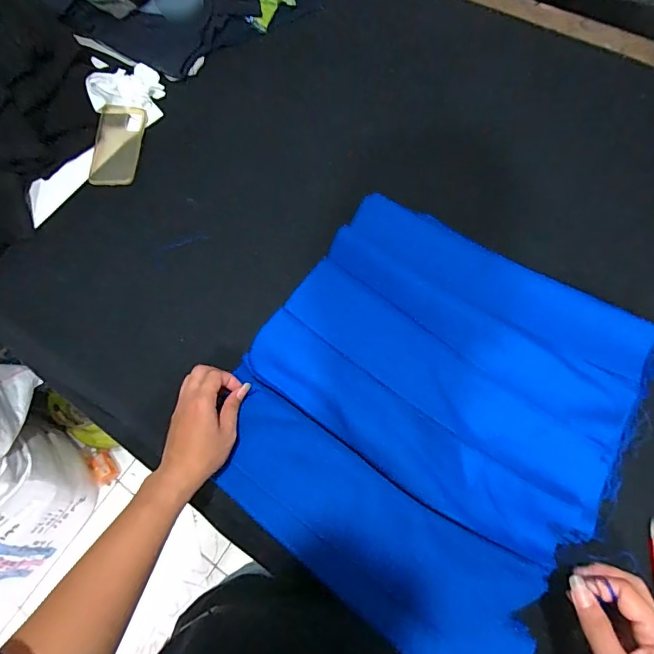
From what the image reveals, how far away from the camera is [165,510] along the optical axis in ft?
1.48

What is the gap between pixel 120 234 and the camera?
2.473 feet

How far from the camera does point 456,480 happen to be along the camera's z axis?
527 millimetres

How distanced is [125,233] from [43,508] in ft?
2.65

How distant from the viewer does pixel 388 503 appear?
54.9 cm

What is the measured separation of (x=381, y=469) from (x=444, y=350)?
0.17 metres

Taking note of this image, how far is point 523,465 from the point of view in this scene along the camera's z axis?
20.20 inches

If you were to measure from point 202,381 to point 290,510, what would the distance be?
19.6 centimetres

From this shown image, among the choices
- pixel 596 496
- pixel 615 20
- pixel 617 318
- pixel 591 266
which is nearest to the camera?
pixel 596 496

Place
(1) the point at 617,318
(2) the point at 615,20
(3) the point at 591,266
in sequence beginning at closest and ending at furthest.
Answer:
(1) the point at 617,318
(3) the point at 591,266
(2) the point at 615,20

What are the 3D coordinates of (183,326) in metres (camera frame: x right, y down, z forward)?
(-0.275, -0.002, 0.827)

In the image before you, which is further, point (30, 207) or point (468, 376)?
point (30, 207)

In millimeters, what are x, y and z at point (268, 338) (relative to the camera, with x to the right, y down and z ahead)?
(-80, 14, 593)

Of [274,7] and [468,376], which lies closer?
[468,376]

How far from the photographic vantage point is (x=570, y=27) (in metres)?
0.90

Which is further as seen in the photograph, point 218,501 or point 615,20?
point 615,20

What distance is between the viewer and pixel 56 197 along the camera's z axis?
0.71m

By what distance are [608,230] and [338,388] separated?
58.5cm

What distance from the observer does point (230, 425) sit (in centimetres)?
53.0

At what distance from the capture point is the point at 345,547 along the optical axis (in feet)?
1.78

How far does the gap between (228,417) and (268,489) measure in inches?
4.27

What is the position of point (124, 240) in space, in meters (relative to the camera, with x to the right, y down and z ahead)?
(-0.362, -0.155, 0.757)

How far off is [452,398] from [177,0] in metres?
0.85
